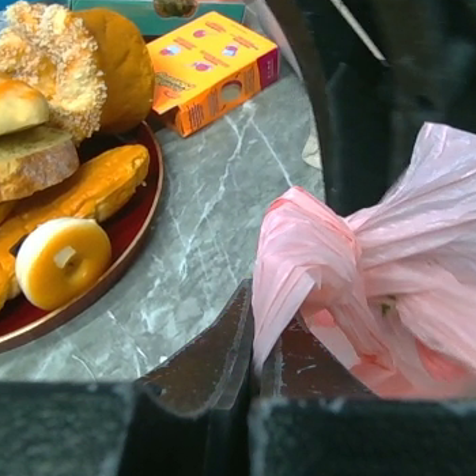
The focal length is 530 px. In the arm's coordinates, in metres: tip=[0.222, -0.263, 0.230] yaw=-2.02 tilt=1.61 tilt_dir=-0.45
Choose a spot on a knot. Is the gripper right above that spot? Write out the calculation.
Knot: at (320, 260)
Going straight down, the gripper lands at: (269, 296)
Gap right in the image ≈ 0.013 m
Gap up in the image ≈ -0.015 m, ignoring height (the point only appears above the landing spot because of the viewpoint)
Image right, in the arm's axes = (cos(yaw), sin(yaw)) = (cos(-2.02), sin(-2.02)) = (-0.434, -0.901)
Image up, in the arm's axes = (-sin(yaw), cos(yaw)) = (0.901, -0.434)
Move = gap right × image right + gap up × image up = 0.013 × (-0.434, -0.901) + (-0.015) × (0.901, -0.434) = (-0.019, -0.005) m
Goal = tip + move = (0.222, -0.263) + (-0.019, -0.005) = (0.203, -0.268) m
Length of the move = √((-0.019)² + (-0.005)²) = 0.01965 m
Lined up (within 0.02 m)? 0.01965 < 0.02, so yes
